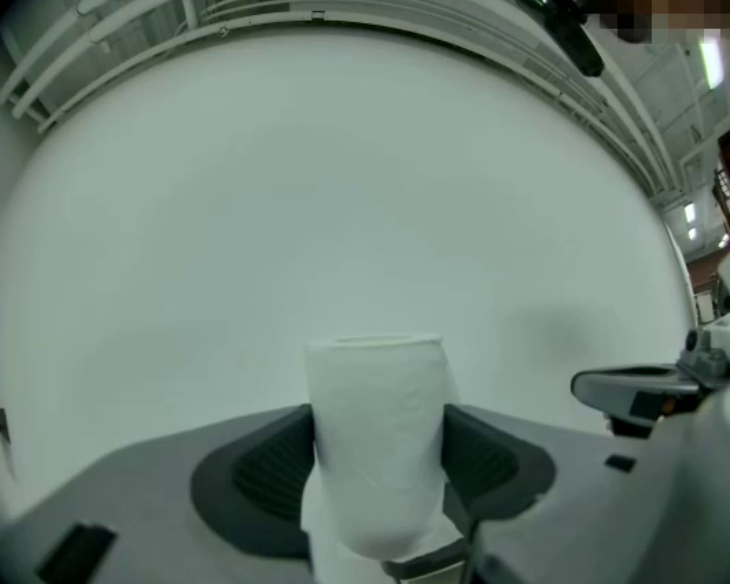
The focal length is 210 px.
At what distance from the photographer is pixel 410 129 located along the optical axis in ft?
1.067

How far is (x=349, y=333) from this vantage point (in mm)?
206

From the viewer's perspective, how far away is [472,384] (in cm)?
20.4

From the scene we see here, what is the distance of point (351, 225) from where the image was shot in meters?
0.243

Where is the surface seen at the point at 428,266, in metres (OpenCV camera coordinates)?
(0.076, -0.031, 0.240)

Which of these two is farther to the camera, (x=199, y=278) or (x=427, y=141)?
(x=427, y=141)

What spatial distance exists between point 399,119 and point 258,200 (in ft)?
1.000

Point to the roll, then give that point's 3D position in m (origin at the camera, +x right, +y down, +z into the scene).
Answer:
[376, 440], at (0.004, 0.055, 0.066)

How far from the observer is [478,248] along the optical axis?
260mm

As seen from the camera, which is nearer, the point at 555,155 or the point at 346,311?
the point at 346,311

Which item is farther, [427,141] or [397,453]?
[427,141]

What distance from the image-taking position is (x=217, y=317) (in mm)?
193

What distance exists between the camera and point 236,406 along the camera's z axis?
17.1 cm

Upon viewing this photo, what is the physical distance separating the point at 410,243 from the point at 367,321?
111 mm

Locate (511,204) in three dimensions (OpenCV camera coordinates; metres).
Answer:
(0.255, -0.159, 0.303)

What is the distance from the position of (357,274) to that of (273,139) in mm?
264

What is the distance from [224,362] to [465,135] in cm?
56.4

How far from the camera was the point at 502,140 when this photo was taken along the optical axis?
38.5 cm
